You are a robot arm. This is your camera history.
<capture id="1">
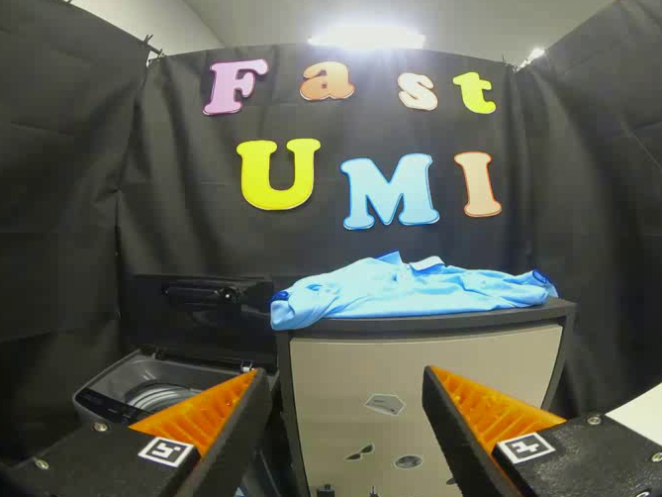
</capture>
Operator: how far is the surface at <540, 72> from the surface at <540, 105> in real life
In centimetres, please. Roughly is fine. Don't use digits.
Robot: twenty-one centimetres
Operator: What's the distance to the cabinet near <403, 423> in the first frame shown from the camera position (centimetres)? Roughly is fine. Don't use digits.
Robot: thirty-eight centimetres
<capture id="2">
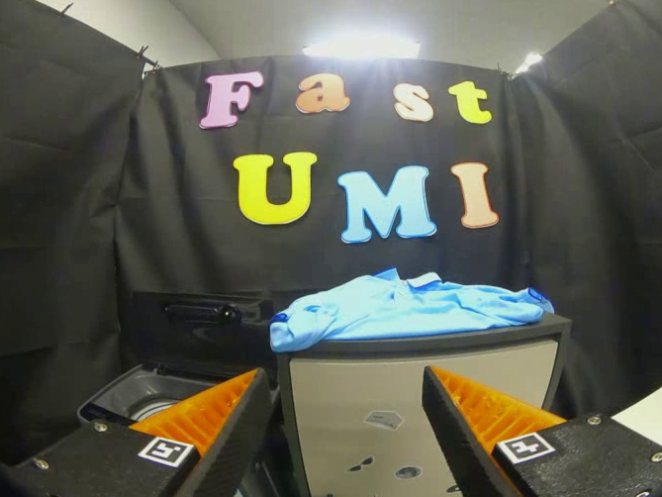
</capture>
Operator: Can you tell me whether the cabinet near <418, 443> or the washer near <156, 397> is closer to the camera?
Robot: the cabinet
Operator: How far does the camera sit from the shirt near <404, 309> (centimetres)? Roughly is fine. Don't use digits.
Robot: forty-five centimetres
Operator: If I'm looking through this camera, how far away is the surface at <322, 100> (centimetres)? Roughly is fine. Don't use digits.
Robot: one hundred twenty-four centimetres
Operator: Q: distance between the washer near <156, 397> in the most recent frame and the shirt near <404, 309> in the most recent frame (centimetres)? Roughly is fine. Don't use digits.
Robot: sixty-seven centimetres
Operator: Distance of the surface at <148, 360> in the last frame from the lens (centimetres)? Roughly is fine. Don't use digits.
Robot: sixty-seven centimetres
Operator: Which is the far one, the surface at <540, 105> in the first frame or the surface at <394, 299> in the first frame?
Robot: the surface at <540, 105> in the first frame
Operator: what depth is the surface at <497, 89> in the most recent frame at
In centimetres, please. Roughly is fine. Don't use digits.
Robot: one hundred twenty-four centimetres
